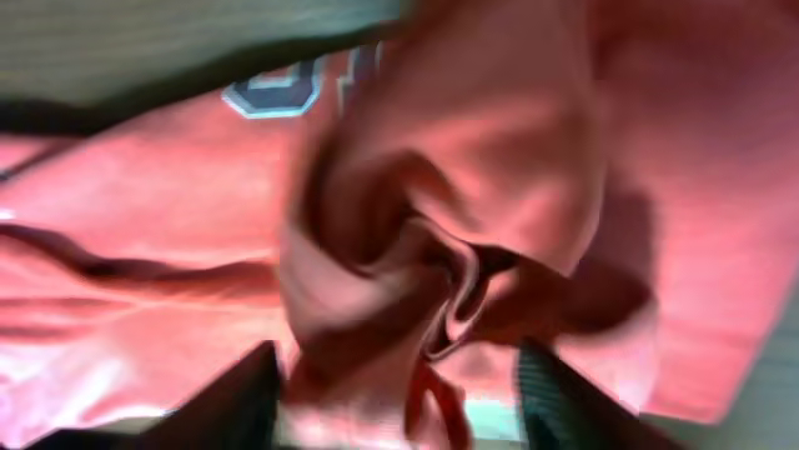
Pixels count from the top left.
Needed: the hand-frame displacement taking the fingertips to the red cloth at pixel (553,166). 0.042 m right, 0.040 m up and 0.034 m forward in the gripper frame.
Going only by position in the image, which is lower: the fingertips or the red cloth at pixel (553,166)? The fingertips are lower in the image.
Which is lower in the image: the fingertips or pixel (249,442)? In the image, pixel (249,442) appears lower than the fingertips.
